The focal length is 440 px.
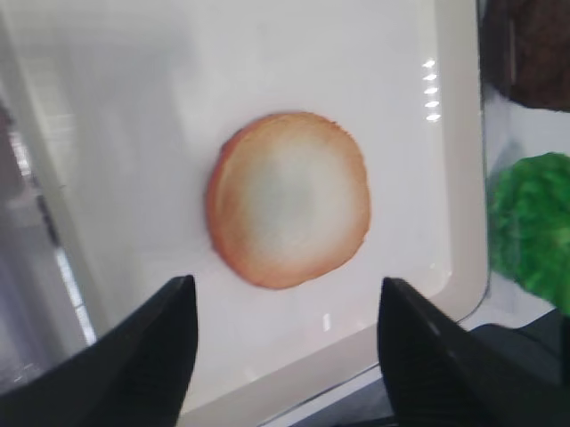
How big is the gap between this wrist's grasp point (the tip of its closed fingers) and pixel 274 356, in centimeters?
15.6

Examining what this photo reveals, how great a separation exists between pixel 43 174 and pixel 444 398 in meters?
0.176

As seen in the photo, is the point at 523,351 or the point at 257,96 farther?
the point at 523,351

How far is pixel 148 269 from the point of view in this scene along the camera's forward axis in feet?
0.707

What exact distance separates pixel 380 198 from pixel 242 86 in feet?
0.374

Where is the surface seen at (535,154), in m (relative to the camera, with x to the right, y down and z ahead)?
(0.195, -0.031, 0.345)

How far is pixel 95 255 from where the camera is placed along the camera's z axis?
0.666ft

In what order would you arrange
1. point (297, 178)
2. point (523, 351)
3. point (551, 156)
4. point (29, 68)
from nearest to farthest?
point (29, 68) → point (297, 178) → point (551, 156) → point (523, 351)

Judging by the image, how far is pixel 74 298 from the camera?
202 mm

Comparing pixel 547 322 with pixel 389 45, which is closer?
pixel 389 45

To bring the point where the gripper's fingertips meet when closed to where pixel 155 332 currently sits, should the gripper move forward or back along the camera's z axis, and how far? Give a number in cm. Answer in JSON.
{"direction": "back", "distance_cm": 3.4}

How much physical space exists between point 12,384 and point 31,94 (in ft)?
0.425

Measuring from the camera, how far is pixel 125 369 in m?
0.073

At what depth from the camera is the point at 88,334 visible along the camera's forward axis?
0.685 ft

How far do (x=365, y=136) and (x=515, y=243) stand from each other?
14.7 cm

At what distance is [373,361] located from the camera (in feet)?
0.888

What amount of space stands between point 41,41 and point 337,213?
171 millimetres

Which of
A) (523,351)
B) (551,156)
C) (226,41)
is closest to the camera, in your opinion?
(226,41)

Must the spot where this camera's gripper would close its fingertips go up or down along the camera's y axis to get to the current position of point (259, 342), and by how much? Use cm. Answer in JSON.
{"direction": "down", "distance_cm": 5.8}

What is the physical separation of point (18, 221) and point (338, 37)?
181 millimetres

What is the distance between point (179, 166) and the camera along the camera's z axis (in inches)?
8.37

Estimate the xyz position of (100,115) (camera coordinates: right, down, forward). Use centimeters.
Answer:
(-8.2, -3.4, 19.3)

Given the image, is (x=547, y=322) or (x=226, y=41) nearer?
(x=226, y=41)

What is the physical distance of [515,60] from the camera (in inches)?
10.49

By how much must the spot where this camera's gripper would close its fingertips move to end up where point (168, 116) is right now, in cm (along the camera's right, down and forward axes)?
(-5.6, -6.4, 8.5)

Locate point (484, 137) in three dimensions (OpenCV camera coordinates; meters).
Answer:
(0.123, -0.035, 0.272)

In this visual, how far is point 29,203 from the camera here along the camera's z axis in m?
0.186
